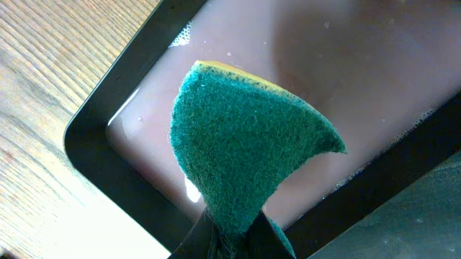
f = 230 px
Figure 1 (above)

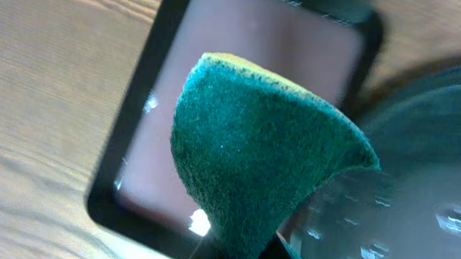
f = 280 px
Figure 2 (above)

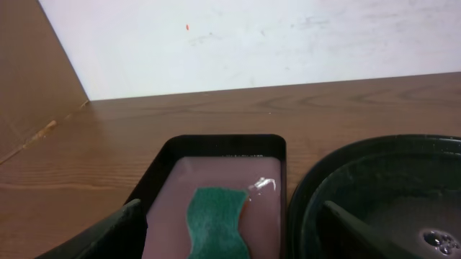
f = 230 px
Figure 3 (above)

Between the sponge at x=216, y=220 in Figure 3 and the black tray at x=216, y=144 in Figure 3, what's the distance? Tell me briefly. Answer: It comes to 5.8 inches.
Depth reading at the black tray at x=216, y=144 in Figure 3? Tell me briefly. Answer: Somewhere near 14.9 inches.
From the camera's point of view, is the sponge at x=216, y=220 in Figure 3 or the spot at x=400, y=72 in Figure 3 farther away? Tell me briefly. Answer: Farther: the spot at x=400, y=72 in Figure 3
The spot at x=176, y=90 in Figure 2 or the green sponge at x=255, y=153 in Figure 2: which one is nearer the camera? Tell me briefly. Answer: The green sponge at x=255, y=153 in Figure 2 is closer to the camera.
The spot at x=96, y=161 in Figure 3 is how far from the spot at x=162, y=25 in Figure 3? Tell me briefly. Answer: 13.4 inches or so.
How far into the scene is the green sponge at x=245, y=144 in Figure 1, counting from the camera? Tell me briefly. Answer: The depth is 2.6 inches.
